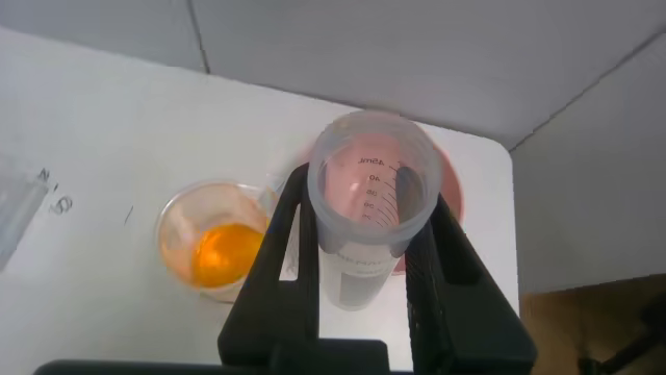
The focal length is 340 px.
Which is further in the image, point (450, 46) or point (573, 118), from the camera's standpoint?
point (573, 118)

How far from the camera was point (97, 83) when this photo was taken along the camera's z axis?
38.4 cm

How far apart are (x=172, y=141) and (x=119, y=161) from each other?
0.185ft

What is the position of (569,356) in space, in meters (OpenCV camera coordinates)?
(0.724, 0.501, 1.012)

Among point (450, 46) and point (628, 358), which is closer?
point (450, 46)

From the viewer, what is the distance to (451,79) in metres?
0.353

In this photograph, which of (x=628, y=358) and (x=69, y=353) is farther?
(x=628, y=358)

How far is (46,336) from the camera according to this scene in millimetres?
281

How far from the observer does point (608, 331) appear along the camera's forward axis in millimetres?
1057

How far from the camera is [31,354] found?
0.275 metres

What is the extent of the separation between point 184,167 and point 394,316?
0.262 meters

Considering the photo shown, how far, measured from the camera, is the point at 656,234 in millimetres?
481

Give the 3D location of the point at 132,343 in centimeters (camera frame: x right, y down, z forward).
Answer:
(-17.0, 13.0, 28.7)

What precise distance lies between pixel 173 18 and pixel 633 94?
45.6cm

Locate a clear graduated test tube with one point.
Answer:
(370, 208)

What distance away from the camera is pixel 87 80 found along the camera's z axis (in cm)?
38.4

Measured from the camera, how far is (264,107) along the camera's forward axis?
39.9 cm

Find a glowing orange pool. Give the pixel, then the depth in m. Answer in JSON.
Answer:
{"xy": [225, 255], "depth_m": 0.324}

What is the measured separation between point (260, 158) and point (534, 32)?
28.5 cm
